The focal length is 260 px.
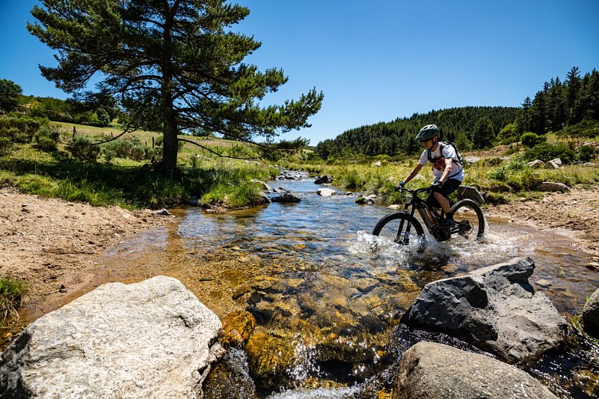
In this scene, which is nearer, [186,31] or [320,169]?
[186,31]

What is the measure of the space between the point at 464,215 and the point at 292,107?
9.19 metres

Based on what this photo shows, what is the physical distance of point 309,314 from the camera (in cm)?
379

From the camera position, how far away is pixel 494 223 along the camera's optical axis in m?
9.59

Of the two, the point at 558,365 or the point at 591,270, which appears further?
the point at 591,270

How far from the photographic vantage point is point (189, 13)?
13.6m

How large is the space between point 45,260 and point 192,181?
9.26m

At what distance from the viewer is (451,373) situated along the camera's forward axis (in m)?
2.29

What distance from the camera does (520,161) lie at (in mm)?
17062

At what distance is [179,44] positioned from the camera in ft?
39.0

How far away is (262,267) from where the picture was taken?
5336mm

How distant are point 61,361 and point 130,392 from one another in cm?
62

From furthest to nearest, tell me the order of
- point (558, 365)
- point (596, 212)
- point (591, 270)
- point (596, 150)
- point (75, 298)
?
point (596, 150) > point (596, 212) > point (591, 270) > point (75, 298) > point (558, 365)

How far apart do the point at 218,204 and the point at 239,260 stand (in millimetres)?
6449

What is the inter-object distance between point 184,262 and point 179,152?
24.6 meters

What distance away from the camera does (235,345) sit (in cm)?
317

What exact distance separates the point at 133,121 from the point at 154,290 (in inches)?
518

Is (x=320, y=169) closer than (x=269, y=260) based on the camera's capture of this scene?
No

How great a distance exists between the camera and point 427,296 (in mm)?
3648

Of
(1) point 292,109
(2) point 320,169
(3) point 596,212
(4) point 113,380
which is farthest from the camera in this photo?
(2) point 320,169

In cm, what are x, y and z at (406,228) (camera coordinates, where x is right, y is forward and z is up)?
(259, 640, -70)

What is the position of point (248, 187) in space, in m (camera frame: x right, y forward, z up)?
(-2.57, 13.30, 0.58)

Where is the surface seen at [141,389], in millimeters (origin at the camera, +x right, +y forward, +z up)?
(-1298, 2174, -1564)
